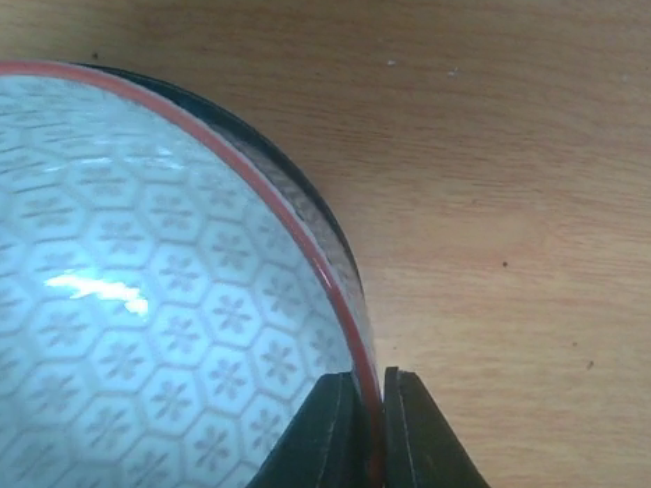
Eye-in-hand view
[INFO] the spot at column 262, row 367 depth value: 6 in
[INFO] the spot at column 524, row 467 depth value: 8 in
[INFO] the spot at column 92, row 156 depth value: 5 in
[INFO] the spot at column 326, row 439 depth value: 3 in
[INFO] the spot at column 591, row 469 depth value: 8 in
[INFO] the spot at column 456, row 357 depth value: 7 in
